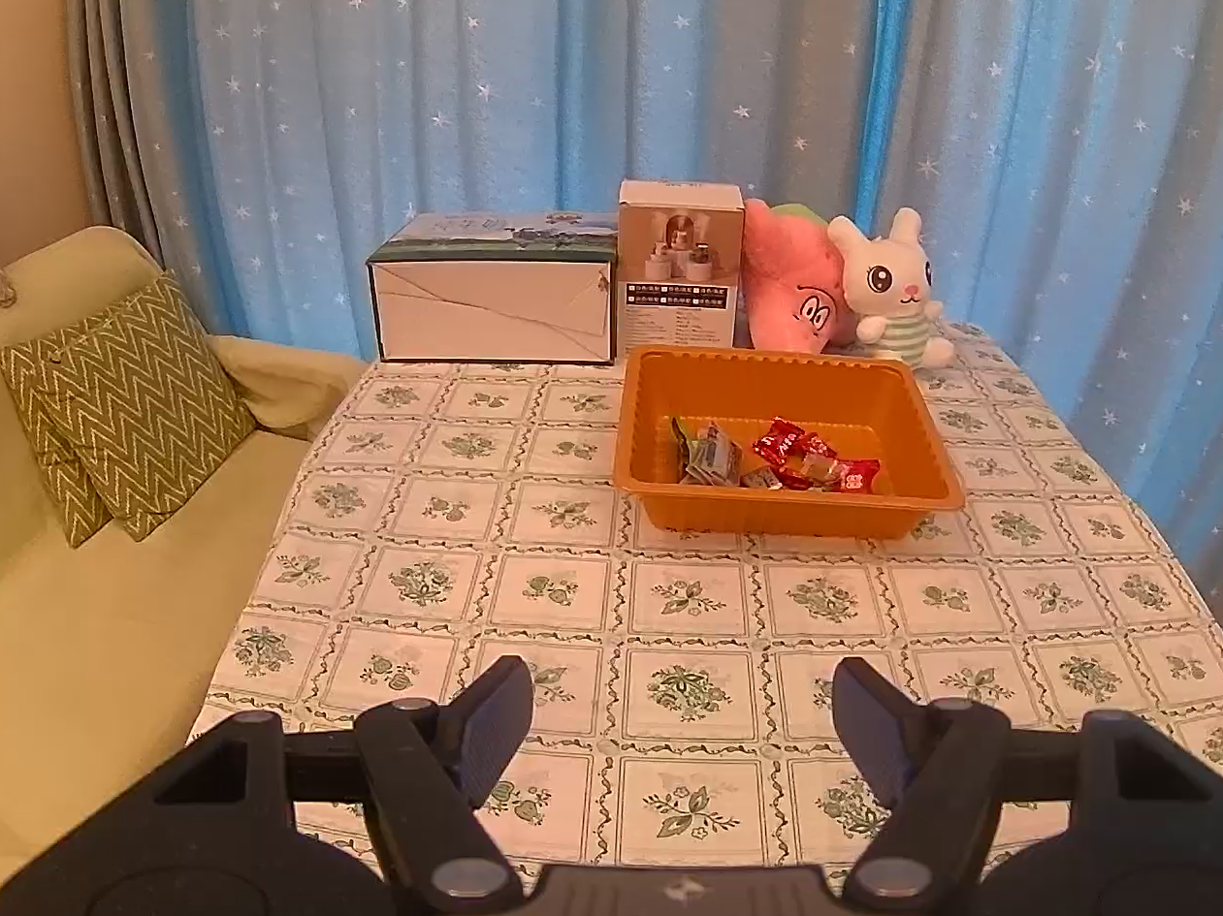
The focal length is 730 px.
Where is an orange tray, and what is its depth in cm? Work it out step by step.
Location: (925, 440)
Edge pixels: (617, 436), (948, 454)
Span in the image = sqrt((948 - 617)^2 + (454 - 436)^2) = 331 px
Real span ≈ 27.5 cm
Depth = focal length * real span / span in the image = 730 * 27.5 / 331 = 60.6 cm
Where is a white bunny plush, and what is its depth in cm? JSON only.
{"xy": [896, 285], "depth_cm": 74.8}
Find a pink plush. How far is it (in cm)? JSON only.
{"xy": [794, 290], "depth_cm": 78.6}
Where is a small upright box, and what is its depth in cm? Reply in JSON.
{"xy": [678, 275], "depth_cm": 76.3}
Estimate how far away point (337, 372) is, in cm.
116.7
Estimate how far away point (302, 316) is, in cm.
127.7
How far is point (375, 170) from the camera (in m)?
1.06
